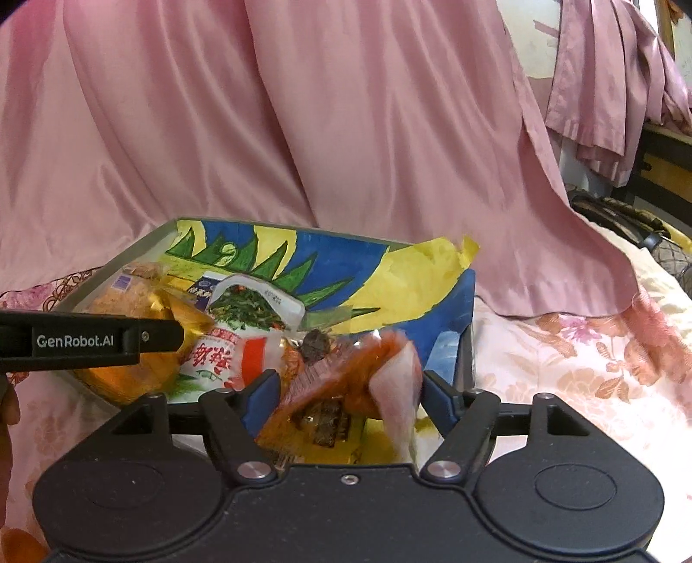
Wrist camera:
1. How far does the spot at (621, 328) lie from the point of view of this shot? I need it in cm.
It's roughly 22.9 centimeters from the lens.
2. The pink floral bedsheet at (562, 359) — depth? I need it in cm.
The pink floral bedsheet at (562, 359) sits about 21.8 centimeters away.
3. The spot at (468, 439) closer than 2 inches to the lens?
no
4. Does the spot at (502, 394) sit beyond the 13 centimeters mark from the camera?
yes
